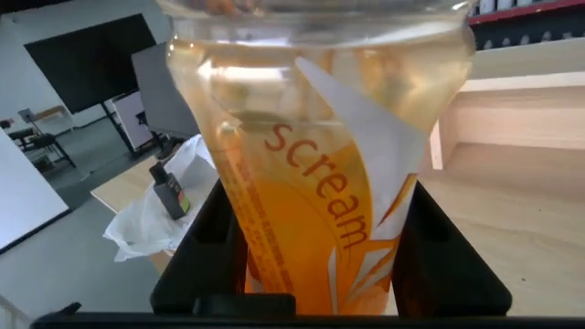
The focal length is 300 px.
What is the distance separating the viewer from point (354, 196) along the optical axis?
0.224ft

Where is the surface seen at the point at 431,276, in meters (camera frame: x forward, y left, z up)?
(0.069, -0.033, -0.025)

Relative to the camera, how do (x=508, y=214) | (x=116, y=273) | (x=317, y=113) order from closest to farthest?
1. (x=317, y=113)
2. (x=508, y=214)
3. (x=116, y=273)

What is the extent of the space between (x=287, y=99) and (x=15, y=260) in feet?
10.651

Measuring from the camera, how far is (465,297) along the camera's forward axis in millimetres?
64

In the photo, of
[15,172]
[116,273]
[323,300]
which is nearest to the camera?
[323,300]

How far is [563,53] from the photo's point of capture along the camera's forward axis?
1.374 feet

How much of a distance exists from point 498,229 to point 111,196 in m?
1.073

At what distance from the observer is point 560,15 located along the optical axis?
1477 millimetres

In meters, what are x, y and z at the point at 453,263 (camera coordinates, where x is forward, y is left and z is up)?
(0.072, -0.039, -0.023)

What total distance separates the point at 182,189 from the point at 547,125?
73.5cm

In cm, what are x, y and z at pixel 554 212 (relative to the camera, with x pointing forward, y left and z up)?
(41.0, -36.6, -6.2)

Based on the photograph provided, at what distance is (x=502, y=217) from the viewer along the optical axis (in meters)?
0.429

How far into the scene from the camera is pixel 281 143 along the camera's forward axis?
0.063 meters

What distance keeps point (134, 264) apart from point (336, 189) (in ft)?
7.135

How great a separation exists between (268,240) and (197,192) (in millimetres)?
742

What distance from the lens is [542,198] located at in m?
0.435

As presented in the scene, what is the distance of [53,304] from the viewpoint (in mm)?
1780

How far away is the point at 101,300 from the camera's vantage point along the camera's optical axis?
1713 mm

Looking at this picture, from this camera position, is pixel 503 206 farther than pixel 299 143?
Yes

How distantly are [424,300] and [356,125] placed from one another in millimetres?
44

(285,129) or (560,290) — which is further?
(560,290)
